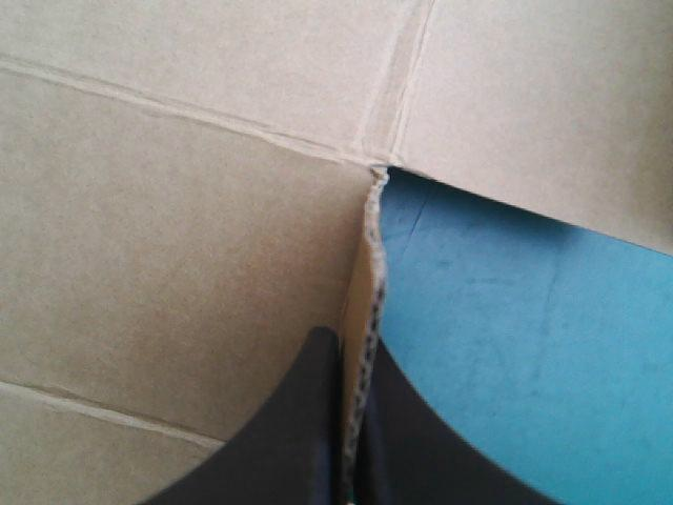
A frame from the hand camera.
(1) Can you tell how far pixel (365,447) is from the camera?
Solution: roughly 78 millimeters
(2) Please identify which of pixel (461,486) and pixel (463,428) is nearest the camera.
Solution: pixel (461,486)
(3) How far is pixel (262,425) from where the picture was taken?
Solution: roughly 79 millimeters
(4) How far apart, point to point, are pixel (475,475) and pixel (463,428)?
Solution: roughly 129 millimeters
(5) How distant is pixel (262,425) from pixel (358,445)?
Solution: roughly 16 millimeters
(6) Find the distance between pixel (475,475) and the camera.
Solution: roughly 65 millimeters
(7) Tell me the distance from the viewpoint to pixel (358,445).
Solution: roughly 83 millimeters
